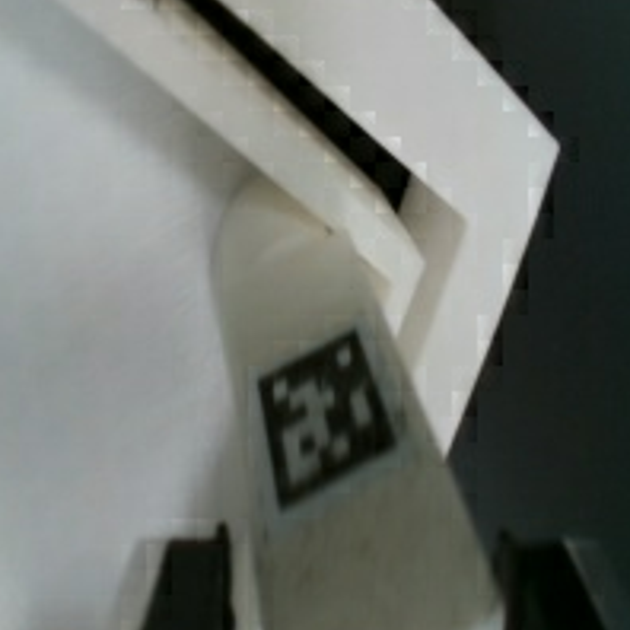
the spot at pixel (93,361) distance to camera (centimetres):
13.7
measured depth of the spot at pixel (583,466) (centimetres):
21.6
d(the spot at pixel (424,170), the spot at pixel (583,466)) (centimetres):
14.3
the spot at pixel (424,170) observed depth (centimetres):
12.0
depth of the spot at pixel (587,494) (centimetres):
22.1
closer one (the spot at pixel (526,11), the spot at pixel (275,62)):
spot at pixel (275,62)
sensor-to-spot at pixel (265,36) distance (centimetres):
10.2
